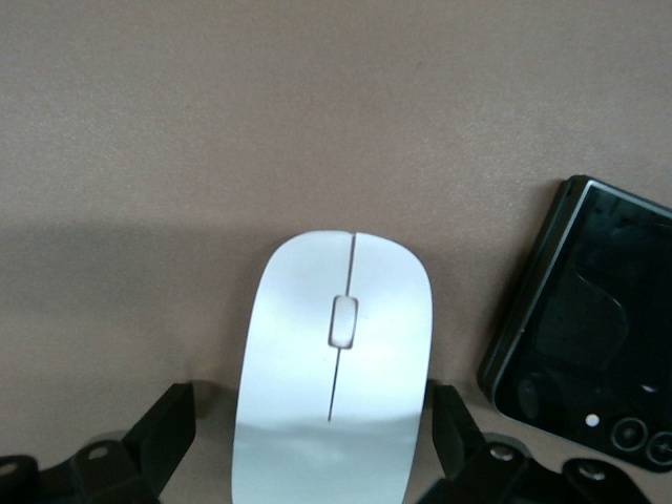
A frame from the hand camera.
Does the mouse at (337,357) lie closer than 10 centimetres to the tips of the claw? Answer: yes
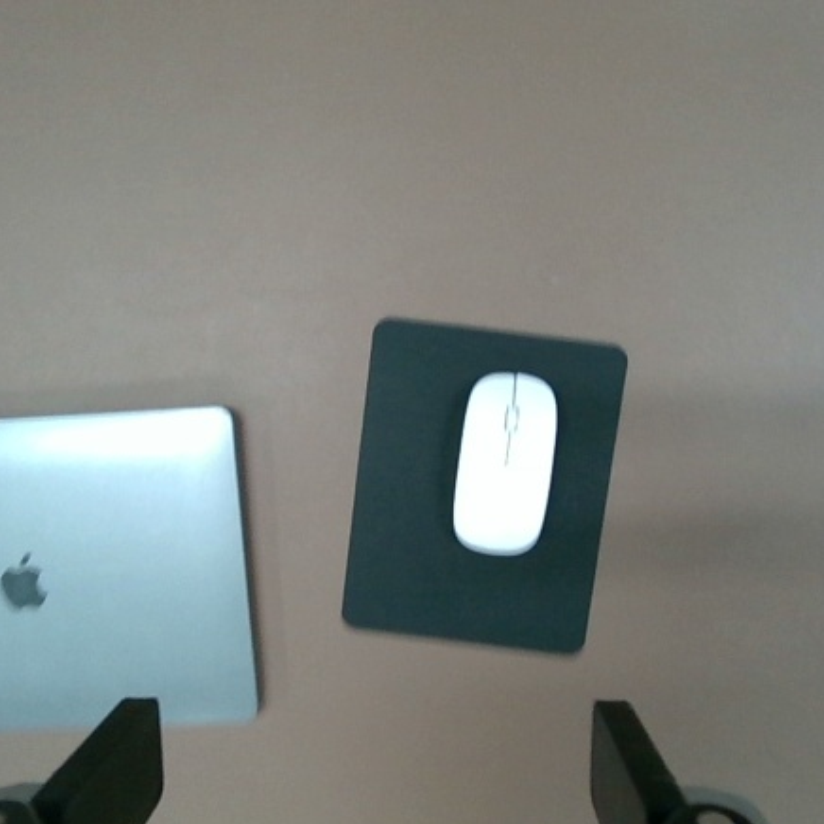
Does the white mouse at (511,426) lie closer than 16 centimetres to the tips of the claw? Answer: no
